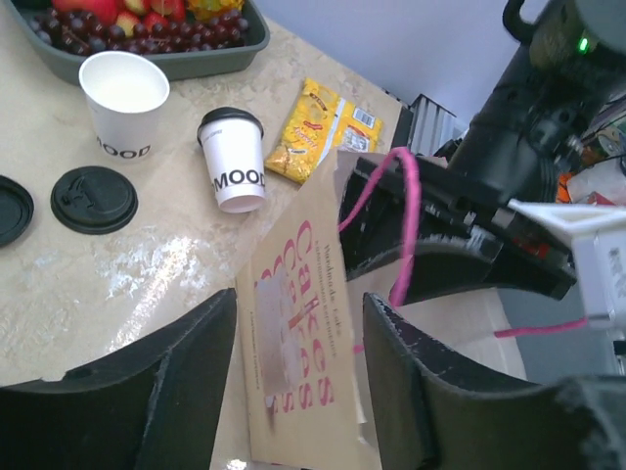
**Question:** How far does the camera sit from point (181, 67), in m? Just the number.
**Answer:** 0.553

**Question:** Calculate the distance from point (129, 434) to point (81, 110). [m] Just the number.
**Answer:** 0.559

**Question:** Which is at less depth: point (81, 110) or point (129, 434)?
**Answer:** point (129, 434)

